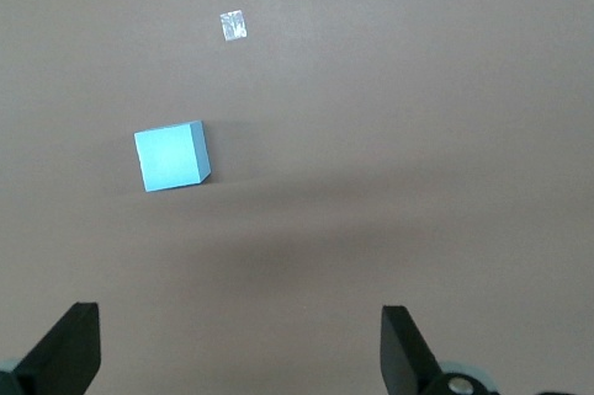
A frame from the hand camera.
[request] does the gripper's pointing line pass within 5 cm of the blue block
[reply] No
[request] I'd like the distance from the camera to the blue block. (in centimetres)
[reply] It's 48.0 cm away.
